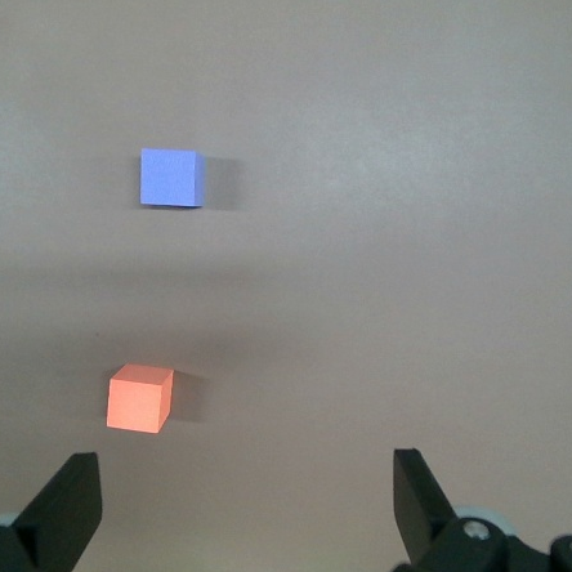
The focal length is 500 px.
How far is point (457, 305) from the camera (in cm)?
61.9
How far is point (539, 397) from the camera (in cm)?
63.4
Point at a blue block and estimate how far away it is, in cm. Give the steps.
Location: (171, 182)
Endpoints: (170, 206), (173, 149)
Span in the image = √((173 − 170)² + (206 − 149)²) = 57 px
True span ≈ 6.1 cm
Depth = focal length × true span / span in the image = 500 × 6.1 / 57 = 53.5 cm
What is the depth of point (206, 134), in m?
0.595
